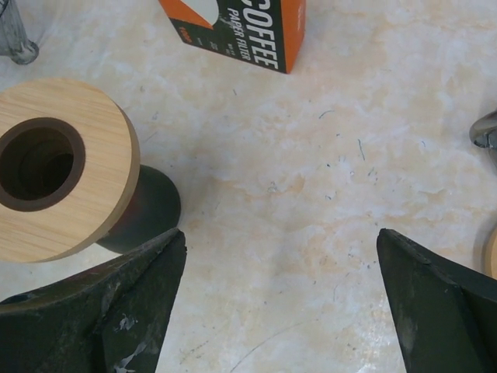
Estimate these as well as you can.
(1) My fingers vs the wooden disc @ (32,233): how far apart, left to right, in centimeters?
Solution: left: 14.9 cm
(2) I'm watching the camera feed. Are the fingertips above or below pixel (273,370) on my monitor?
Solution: above
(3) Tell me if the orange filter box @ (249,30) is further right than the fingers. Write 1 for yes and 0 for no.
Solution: 0
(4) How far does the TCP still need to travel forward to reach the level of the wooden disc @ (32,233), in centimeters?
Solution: 2.6 cm
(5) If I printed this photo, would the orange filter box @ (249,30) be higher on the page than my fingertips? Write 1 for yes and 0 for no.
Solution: 1
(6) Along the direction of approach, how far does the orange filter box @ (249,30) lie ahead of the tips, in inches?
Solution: 9.5 in
